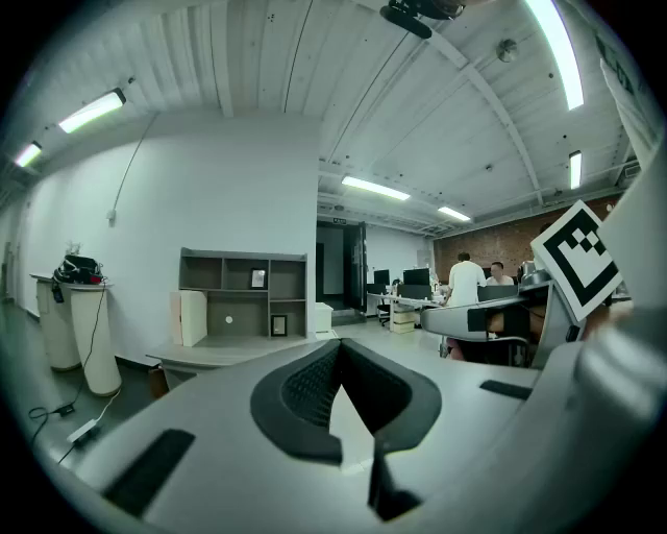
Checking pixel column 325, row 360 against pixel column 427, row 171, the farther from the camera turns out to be pixel column 427, row 171.
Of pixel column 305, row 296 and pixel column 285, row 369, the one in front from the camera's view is pixel column 285, row 369.
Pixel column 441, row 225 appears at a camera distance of 4.35m.
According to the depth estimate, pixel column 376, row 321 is 3.95m from the camera.
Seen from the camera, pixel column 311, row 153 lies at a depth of 1.32m.
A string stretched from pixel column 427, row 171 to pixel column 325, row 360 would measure 3.17m.
